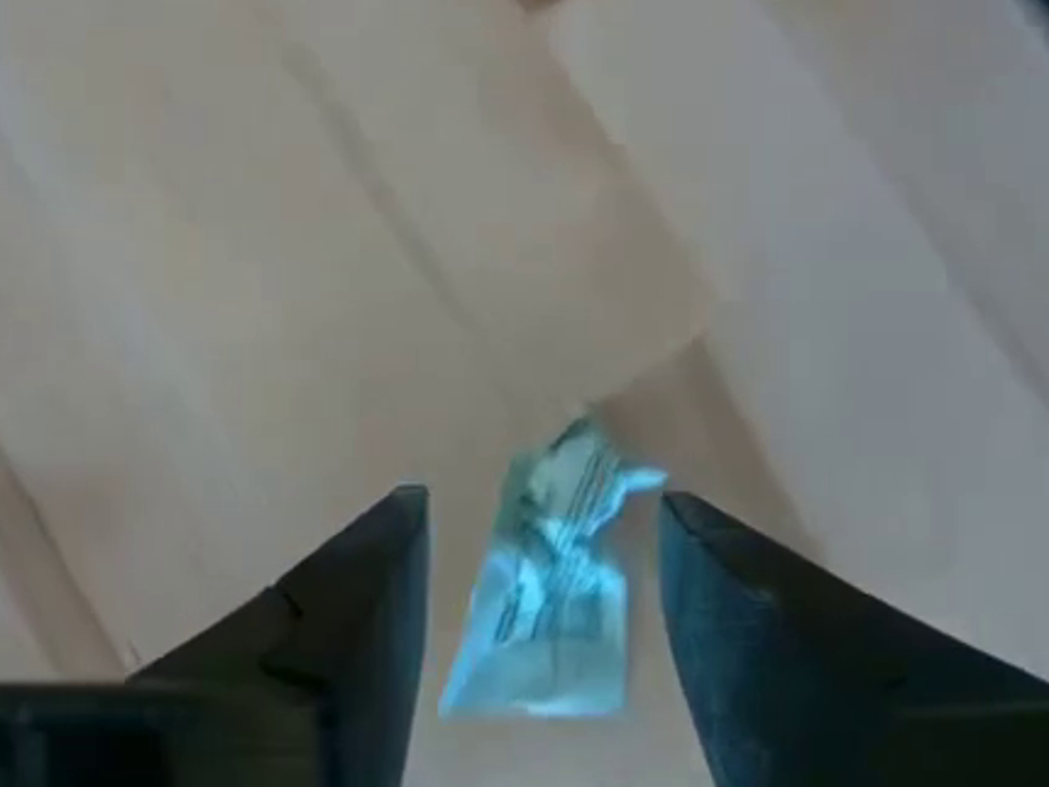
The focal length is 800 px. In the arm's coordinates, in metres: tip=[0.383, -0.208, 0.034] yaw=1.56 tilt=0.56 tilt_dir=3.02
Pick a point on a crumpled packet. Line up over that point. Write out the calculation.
Crumpled packet: at (548, 590)
Where the gripper would land: (530, 540)
Error right in the picture ≈ 0.003 m
Error up in the picture ≈ -0.008 m
Picture right, in the arm's axes = (cos(yaw), sin(yaw)) = (cos(1.56), sin(1.56)) = (0.011, 1.000)
Picture up, in the arm's axes = (-sin(yaw), cos(yaw)) = (-1.000, 0.011)
Move = error right × picture right + error up × picture up = 0.003 × (0.011, 1.000) + (-0.008) × (-1.000, 0.011) = (0.008, 0.003) m
Target = tip + move = (0.383, -0.208) + (0.008, 0.003) = (0.391, -0.205) m
Length of the move = √(0.008² + 0.003²) = 0.009 m
Lined up before the move (within 0.02 m)? 0.009 < 0.02, so yes
